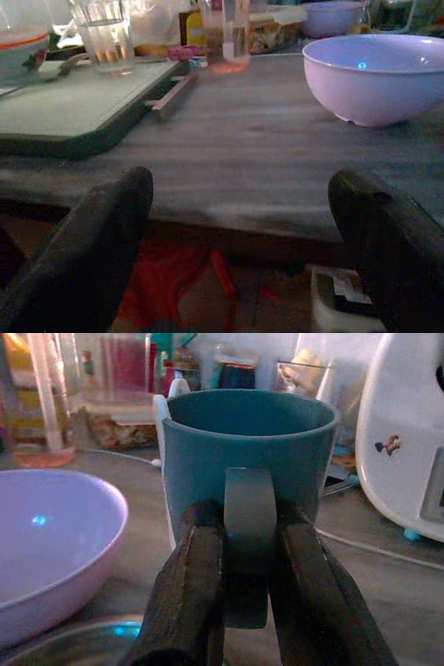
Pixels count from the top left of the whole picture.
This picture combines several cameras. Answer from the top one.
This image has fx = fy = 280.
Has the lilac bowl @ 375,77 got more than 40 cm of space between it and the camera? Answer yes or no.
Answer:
no
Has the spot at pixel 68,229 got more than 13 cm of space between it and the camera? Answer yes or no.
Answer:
no
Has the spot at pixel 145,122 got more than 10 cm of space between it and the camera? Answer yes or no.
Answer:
yes
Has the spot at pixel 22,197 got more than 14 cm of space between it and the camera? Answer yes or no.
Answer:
yes
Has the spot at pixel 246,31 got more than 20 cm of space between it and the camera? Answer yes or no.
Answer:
yes
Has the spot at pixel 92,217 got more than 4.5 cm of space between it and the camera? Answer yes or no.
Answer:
yes
